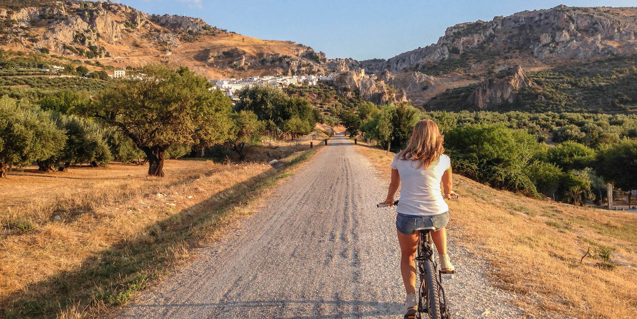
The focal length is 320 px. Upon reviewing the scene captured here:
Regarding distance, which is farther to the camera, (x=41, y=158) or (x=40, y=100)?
(x=40, y=100)

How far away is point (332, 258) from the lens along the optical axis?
537cm

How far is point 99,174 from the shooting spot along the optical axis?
79.9ft

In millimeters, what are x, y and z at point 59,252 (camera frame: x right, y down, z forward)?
(-5858, 2107, 7223)

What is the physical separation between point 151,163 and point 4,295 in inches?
714

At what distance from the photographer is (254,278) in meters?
4.65

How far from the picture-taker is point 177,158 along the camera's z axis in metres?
40.6

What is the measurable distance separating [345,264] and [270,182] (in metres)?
9.84

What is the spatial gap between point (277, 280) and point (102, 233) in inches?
260

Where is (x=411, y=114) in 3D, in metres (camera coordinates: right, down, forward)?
(11.00, -5.33, 37.91)

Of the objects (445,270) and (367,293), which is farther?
(367,293)

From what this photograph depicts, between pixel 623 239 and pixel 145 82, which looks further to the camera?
pixel 145 82

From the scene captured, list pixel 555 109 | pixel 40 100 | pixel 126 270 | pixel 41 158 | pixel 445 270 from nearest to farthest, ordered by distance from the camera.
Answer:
pixel 445 270
pixel 126 270
pixel 41 158
pixel 40 100
pixel 555 109

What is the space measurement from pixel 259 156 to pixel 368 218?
32.0m

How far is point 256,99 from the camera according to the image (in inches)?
2122

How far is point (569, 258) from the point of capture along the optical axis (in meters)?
6.40

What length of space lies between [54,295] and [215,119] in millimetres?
18016

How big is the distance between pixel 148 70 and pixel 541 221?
2235cm

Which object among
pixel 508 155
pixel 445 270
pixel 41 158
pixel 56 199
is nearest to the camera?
pixel 445 270

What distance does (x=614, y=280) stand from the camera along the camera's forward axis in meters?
5.38

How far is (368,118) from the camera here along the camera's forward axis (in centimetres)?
6009

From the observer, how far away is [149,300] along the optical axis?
4.13 meters

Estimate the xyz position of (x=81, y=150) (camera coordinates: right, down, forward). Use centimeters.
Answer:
(-1900, -71, 2559)
